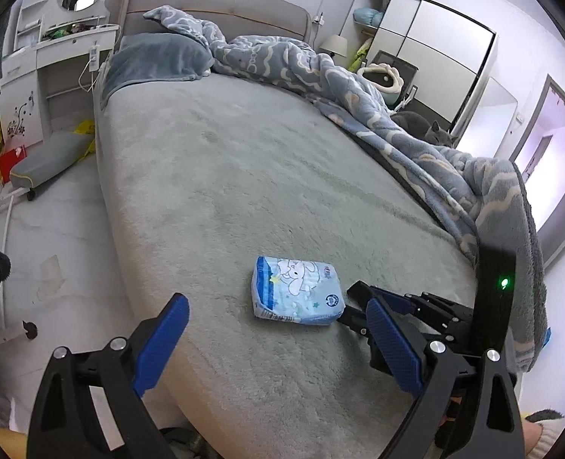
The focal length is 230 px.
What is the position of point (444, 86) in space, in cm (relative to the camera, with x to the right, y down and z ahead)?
(140.9, -123.6, 134.8)

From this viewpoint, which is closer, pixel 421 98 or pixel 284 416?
pixel 284 416

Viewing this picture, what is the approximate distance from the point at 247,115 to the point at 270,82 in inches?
18.23

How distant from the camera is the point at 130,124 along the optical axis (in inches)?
13.56

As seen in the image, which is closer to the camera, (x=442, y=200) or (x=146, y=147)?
(x=146, y=147)

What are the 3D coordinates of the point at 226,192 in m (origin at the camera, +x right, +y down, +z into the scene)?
(-0.066, -0.043, 0.266)

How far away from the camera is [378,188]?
15.72 inches

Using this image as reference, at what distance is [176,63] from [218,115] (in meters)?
0.454

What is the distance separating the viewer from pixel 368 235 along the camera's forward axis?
0.288m

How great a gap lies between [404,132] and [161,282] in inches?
23.40

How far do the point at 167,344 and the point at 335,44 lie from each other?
8.186 ft

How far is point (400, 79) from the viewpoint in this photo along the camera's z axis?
141.6cm

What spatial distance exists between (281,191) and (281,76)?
2.281 ft

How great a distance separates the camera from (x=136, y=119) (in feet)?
1.151

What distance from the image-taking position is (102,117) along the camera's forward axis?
0.514m

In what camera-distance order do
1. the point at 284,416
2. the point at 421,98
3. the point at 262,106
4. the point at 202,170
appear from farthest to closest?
1. the point at 421,98
2. the point at 262,106
3. the point at 202,170
4. the point at 284,416

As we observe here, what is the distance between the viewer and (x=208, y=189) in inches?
10.40

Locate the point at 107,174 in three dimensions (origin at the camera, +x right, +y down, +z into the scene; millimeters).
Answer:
(-349, -112, 358)

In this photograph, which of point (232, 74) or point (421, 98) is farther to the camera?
point (421, 98)

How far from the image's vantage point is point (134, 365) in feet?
0.182

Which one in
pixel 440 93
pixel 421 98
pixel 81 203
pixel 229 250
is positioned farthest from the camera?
pixel 421 98

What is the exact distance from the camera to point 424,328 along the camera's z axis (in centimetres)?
20.6

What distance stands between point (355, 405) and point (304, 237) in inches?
6.92
